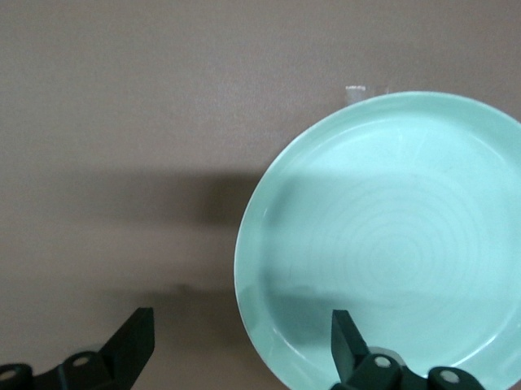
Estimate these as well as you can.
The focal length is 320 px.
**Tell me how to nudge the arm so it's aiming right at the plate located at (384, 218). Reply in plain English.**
Translate 7.8 cm right and 4.9 cm up.

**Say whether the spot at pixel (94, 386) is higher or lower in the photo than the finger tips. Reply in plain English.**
The spot at pixel (94, 386) is lower in the photo.

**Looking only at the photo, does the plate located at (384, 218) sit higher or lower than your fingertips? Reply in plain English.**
The plate located at (384, 218) is higher in the photo.

